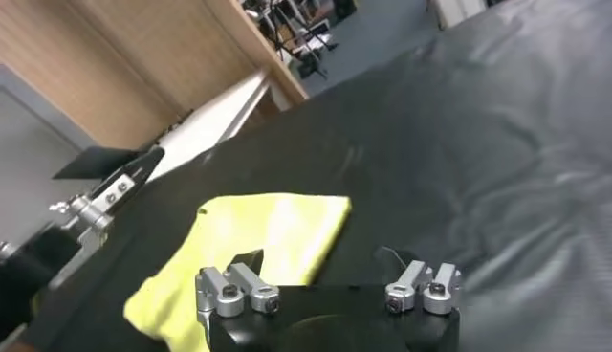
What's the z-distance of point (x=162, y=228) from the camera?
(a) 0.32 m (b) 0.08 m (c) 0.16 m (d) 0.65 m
d
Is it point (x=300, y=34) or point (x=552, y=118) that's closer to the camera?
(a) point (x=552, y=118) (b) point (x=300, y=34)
a
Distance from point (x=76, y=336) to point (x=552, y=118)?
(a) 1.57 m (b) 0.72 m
b
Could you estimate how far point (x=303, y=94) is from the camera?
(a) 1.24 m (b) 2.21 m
a
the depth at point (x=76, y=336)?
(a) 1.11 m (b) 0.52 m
b
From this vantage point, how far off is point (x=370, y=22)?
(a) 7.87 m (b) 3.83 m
b
